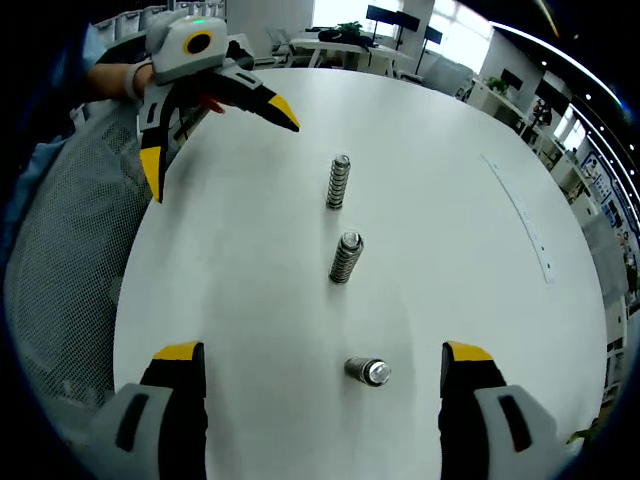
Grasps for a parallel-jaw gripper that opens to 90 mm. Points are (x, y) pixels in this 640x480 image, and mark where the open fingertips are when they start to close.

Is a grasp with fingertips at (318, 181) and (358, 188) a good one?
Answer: Yes

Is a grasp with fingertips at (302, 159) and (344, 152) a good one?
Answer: No

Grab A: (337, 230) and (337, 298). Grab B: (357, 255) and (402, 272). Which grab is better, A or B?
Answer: A

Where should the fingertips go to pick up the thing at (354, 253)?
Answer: [[320, 253], [368, 271]]

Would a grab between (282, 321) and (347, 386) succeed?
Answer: No

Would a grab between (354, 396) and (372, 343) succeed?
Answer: Yes

